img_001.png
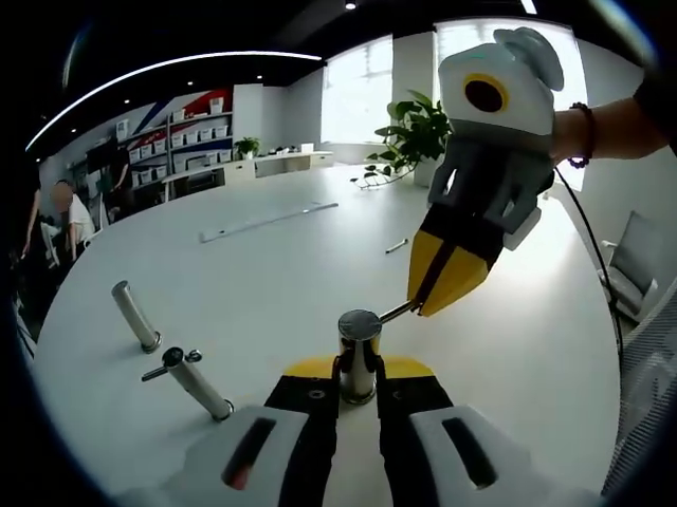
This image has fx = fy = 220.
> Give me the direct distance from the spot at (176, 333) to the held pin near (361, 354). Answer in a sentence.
I'd say 177 mm.
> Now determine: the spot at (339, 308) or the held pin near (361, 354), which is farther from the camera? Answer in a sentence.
That would be the spot at (339, 308).
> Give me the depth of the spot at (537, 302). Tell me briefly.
195 mm or so.
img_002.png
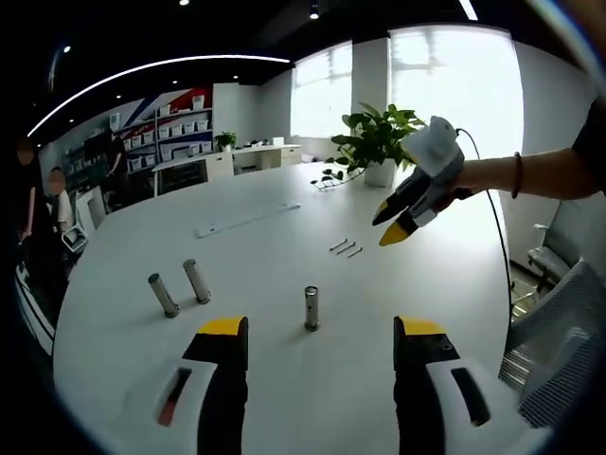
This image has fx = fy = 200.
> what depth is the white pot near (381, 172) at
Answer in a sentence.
It's roughly 767 mm from the lens.
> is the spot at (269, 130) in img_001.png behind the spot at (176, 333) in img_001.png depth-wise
yes
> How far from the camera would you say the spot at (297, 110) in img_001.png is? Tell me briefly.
4215 mm from the camera.
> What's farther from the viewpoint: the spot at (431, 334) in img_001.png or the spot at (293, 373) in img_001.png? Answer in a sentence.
The farther one is the spot at (431, 334) in img_001.png.
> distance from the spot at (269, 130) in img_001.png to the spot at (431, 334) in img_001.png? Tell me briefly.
approx 5773 mm
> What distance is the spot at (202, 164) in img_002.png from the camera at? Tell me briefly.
Around 2646 mm.
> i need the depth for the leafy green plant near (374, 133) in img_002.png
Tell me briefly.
Estimated at 692 mm.
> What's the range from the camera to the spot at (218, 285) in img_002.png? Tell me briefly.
About 277 mm.
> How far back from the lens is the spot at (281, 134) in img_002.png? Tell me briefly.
4325 mm from the camera.
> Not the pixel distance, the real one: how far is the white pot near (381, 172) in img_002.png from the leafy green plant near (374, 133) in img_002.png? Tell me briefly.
166 mm or so.
